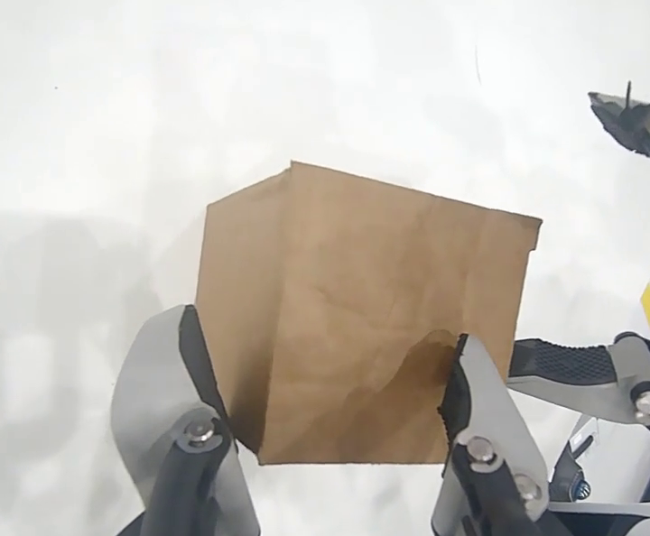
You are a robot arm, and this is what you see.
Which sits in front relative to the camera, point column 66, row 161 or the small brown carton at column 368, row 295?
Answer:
The small brown carton at column 368, row 295.
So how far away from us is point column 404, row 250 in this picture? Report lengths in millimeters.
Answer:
Approx. 125 mm.
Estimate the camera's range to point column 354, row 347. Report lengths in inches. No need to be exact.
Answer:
Approx. 5 in.
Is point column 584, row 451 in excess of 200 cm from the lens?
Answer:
No.
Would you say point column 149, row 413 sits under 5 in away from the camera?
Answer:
Yes.
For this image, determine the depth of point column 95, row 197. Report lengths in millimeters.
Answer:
Approx. 163 mm.
